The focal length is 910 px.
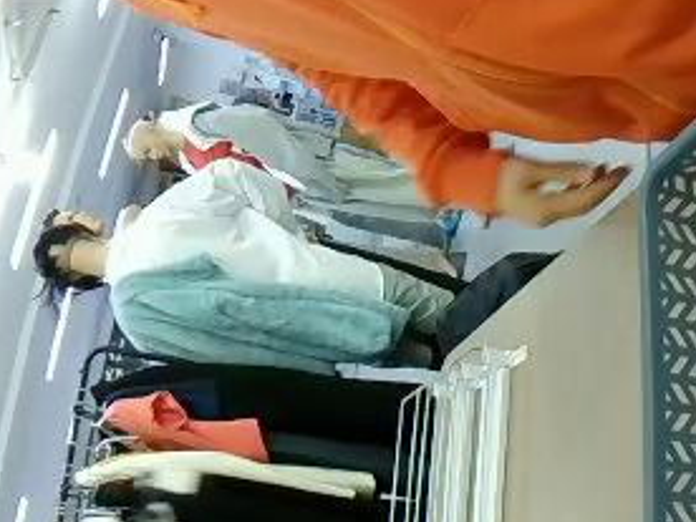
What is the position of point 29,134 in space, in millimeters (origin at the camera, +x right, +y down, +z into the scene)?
(-1726, -685, 4704)

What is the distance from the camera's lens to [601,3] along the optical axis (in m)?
0.577

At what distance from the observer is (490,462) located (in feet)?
3.482

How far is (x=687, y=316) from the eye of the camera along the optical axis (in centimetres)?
50.1

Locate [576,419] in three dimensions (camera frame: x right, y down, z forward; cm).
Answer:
(22.2, 15.5, 86.4)

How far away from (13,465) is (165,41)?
281.3 centimetres

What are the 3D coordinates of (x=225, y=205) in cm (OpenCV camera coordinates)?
(-27.7, -12.6, 205.0)

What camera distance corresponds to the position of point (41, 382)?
513.8 centimetres

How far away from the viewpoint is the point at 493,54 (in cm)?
61.5

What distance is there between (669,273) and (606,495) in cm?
33.0

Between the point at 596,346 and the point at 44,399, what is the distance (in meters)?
4.791

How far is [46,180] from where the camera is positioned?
16.412 ft

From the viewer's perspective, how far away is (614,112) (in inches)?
27.88

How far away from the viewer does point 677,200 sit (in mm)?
527

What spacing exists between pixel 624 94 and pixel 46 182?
474.6 cm

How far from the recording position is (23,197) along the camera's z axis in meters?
4.716
